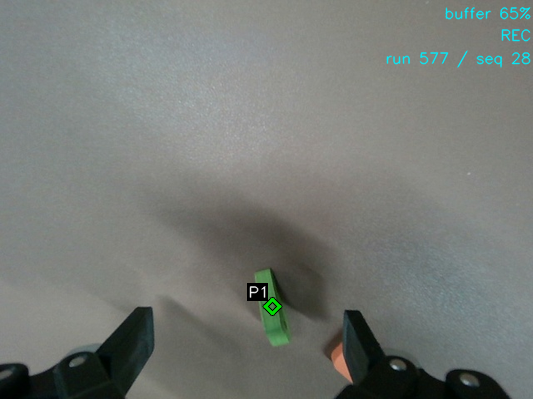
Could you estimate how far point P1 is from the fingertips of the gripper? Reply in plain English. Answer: That's about 22 mm.
